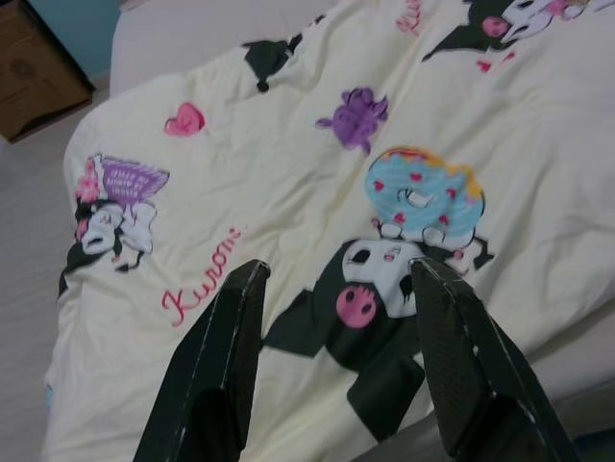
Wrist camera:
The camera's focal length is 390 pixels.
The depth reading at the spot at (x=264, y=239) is 0.47 m.
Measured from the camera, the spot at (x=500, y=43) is 0.55 m away.
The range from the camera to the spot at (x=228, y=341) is 0.08 m.
